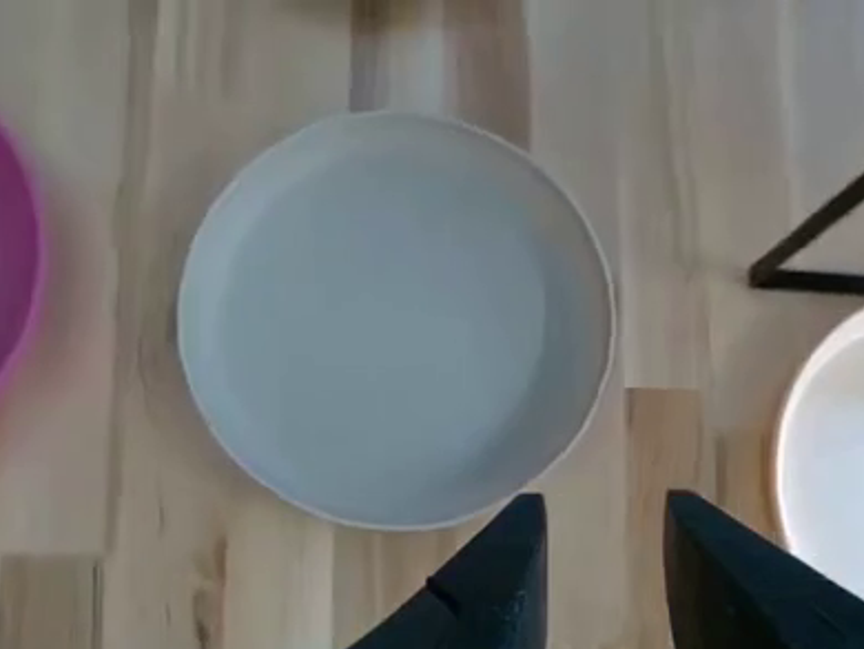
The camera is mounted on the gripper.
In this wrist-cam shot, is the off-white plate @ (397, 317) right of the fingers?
Nope
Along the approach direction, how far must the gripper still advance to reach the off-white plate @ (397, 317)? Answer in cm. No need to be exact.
About 23 cm
